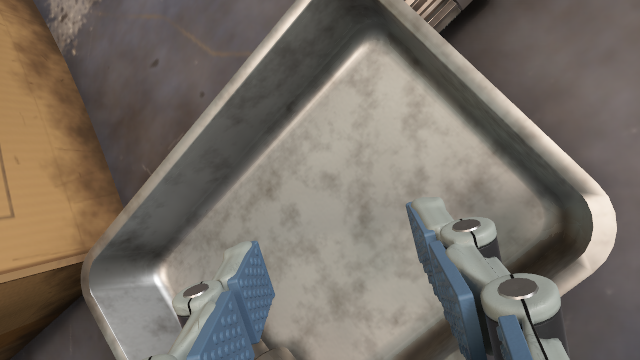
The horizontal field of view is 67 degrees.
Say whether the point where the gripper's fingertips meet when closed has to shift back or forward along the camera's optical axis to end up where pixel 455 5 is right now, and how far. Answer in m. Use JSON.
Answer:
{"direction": "forward", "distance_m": 0.076}

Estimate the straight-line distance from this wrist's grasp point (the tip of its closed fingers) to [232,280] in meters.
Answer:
0.036

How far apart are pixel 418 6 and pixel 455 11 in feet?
0.065

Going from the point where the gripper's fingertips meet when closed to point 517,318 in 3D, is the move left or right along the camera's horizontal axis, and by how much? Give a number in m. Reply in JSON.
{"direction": "right", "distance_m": 0.034}

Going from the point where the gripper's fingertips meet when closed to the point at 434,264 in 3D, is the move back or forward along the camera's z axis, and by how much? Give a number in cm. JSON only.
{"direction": "back", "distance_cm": 3.4}

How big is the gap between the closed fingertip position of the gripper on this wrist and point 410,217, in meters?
0.032

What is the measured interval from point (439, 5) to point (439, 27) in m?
0.012

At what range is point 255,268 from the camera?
17.5 cm

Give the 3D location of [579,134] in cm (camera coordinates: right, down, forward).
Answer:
(13.0, -2.3, 24.5)

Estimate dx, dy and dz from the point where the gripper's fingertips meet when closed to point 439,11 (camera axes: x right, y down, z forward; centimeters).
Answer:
(5.4, -11.7, 7.9)

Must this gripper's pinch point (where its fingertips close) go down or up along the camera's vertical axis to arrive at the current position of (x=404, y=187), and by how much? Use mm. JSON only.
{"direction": "up", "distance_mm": 28}

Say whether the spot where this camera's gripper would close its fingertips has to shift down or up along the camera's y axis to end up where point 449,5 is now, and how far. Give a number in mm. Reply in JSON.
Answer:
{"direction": "up", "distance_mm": 120}

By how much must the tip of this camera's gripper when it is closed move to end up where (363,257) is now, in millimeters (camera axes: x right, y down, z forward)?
(20, 14, 124)

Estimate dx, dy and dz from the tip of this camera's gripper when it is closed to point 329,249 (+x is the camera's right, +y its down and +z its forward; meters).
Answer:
(0.000, 0.011, 0.134)

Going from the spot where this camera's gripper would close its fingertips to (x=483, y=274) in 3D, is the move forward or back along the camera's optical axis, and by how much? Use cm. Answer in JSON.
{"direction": "back", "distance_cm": 4.8}

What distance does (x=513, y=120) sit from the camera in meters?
0.207

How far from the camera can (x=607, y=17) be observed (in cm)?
24.1

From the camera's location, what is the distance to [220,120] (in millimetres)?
285

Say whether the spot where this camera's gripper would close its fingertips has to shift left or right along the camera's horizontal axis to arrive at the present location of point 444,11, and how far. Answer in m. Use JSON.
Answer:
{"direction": "right", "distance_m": 0.056}
